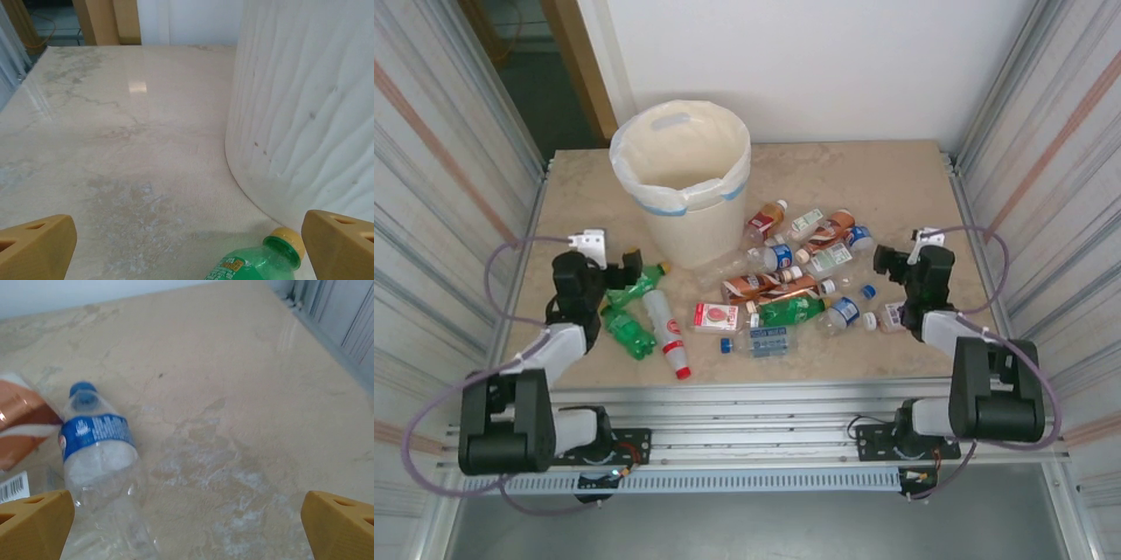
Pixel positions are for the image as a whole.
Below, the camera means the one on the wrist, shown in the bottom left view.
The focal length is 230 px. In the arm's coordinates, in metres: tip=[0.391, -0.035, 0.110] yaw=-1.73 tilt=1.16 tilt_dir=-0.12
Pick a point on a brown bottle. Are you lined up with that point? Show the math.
Brown bottle: pixel (23, 425)
Where the gripper would land if lowered straight down: (200, 549)
Error right in the picture ≈ -0.123 m
Error up in the picture ≈ 0.066 m
Picture right, in the arm's axes = (cos(yaw), sin(yaw)) = (cos(-1.73), sin(-1.73)) = (-0.159, -0.987)
Picture up, in the arm's axes = (-sin(yaw), cos(yaw)) = (0.987, -0.159)
Move = error right × picture right + error up × picture up = -0.123 × (-0.159, -0.987) + 0.066 × (0.987, -0.159) = (0.085, 0.111) m
New position = tip + move = (0.391, -0.035) + (0.085, 0.111) = (0.476, 0.076) m
Distance to move = √(0.085² + 0.111²) = 0.140 m
Lined up (within 0.02 m)? 0.140 ≥ 0.02, so no
